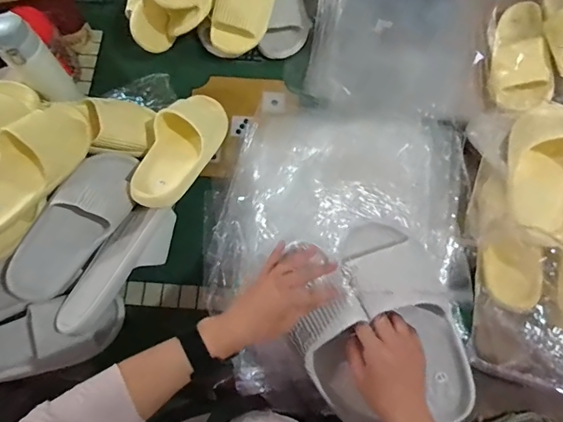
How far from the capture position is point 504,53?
78.2cm

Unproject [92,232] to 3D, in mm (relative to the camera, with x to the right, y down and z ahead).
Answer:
(-293, 33, 654)

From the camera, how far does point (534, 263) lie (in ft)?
2.06

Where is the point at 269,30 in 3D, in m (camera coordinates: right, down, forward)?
(-0.023, -0.355, 0.824)

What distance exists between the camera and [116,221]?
2.239 ft

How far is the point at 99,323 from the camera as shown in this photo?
657 mm

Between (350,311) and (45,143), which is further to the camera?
(45,143)

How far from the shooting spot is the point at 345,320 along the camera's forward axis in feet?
1.60

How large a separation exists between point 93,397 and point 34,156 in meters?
0.39

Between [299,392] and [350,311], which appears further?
[299,392]

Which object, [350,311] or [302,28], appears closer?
[350,311]

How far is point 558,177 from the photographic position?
1.925 feet

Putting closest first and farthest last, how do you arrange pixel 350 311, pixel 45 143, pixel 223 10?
pixel 350 311 → pixel 45 143 → pixel 223 10

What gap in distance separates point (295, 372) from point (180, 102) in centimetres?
50.3

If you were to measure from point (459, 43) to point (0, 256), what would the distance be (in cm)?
88.8

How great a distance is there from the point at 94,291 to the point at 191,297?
6.09 inches

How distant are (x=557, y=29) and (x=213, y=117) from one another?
630 millimetres

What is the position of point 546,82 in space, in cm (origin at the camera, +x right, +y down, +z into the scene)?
(47.2, -22.9, 74.3)

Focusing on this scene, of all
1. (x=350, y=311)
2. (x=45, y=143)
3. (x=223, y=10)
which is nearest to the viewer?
(x=350, y=311)

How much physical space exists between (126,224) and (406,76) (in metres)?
0.57

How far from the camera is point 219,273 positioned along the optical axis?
26.33 inches

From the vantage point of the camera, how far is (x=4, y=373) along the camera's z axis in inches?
25.09

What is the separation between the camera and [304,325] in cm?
49.5
